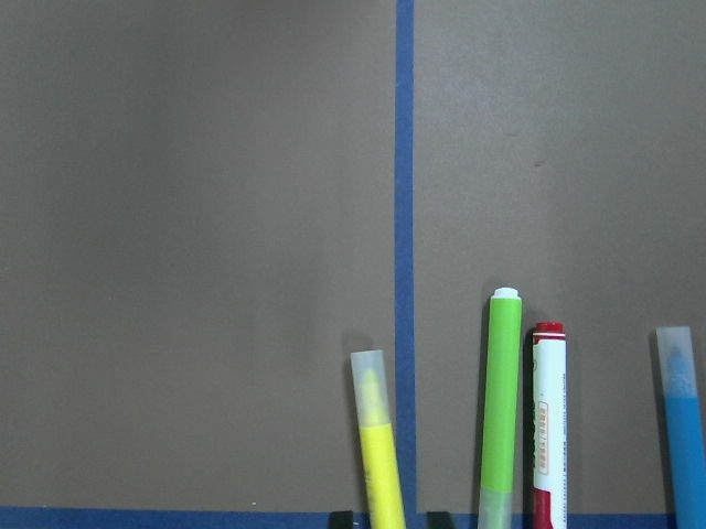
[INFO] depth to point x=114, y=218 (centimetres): 26.6
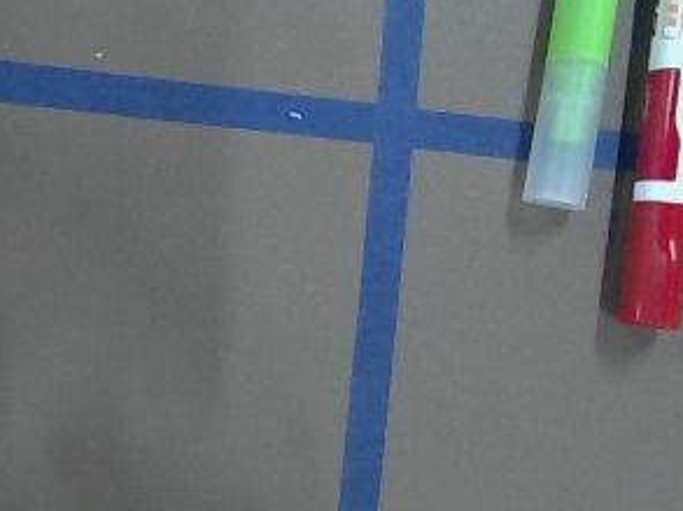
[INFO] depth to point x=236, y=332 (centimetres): 26.4
